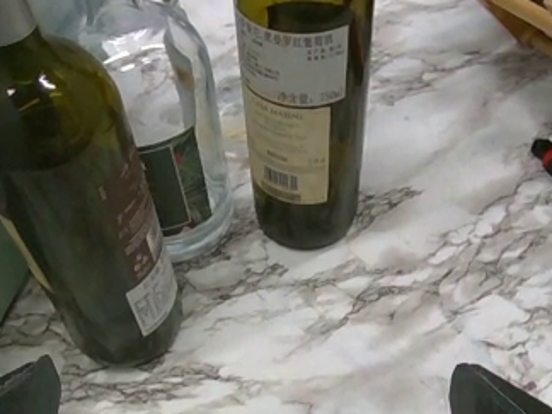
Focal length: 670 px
Guess how far pixel (472, 237) is from the lens. Give it in metres. No need to be exact. Approximately 0.47 m.
From where this photo was taken, how far away is pixel (210, 409)? Give it in metres. No need to be exact. 0.40 m or so.
Hey, which is nearer the camera, pixel (224, 11) or pixel (91, 184)? Pixel (91, 184) is nearer the lens.
Between pixel (188, 241) and pixel (72, 200), which is at greater depth? Pixel (188, 241) is more distant.
